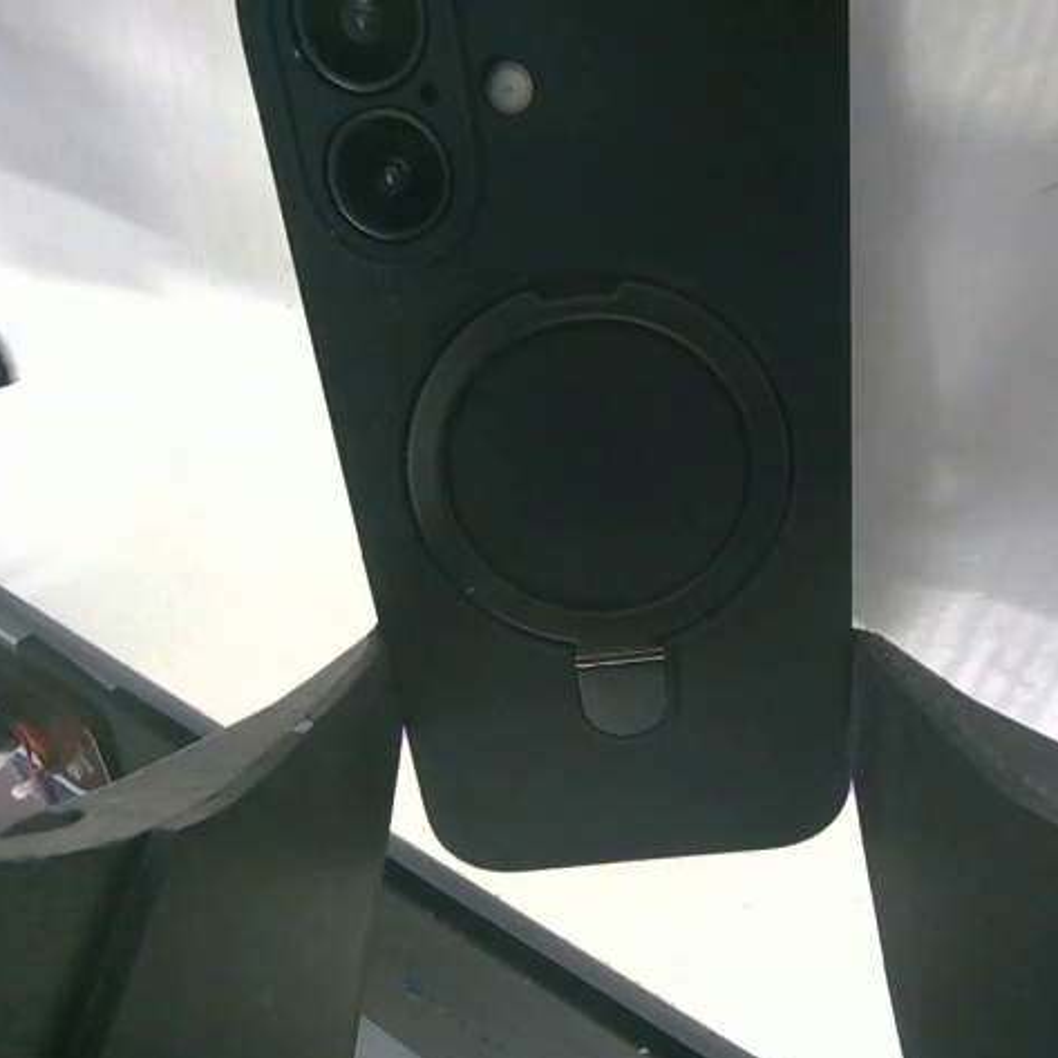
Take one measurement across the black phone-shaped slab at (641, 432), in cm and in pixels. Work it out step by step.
Real span: about 7.2 cm
Edges: (335, 435), (847, 431)
Apparent span = sqrt((847 - 335)^2 + (435 - 431)^2) = 512 px
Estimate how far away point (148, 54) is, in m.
0.192
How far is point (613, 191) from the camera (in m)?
0.108
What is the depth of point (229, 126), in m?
0.190
